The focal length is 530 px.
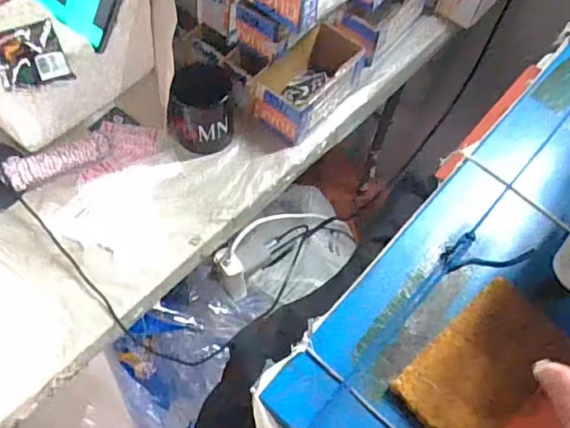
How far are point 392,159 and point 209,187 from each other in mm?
896

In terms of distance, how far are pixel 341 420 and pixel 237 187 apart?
0.382 meters

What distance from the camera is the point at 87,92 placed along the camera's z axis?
0.720 metres

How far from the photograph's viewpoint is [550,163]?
1.779 ft

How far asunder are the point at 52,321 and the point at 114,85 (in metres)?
0.345

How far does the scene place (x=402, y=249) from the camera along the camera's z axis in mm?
472

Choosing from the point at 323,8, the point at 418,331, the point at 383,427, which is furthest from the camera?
the point at 323,8

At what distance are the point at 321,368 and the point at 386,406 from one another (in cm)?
5.6

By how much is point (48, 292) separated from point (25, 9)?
0.387 metres

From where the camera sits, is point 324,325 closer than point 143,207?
Yes

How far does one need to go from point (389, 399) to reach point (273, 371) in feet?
0.297

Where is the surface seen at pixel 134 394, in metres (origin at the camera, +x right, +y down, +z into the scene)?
(-0.215, 0.256, 0.745)

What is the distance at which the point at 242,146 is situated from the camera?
74.5cm

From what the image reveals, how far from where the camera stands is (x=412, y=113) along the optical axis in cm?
142.9

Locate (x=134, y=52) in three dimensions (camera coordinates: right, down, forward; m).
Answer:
(-0.217, -0.232, 0.753)

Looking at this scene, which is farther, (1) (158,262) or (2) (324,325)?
(1) (158,262)

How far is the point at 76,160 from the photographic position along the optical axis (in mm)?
701

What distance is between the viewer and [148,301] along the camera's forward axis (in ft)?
2.105

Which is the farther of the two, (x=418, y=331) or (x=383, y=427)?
(x=418, y=331)

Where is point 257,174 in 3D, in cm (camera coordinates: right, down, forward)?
(-3.7, -5.4, 71.8)

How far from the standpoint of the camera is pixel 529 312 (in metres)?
0.419

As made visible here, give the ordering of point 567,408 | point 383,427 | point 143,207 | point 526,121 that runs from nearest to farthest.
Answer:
1. point 567,408
2. point 383,427
3. point 526,121
4. point 143,207

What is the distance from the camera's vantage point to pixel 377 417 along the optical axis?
0.393 metres
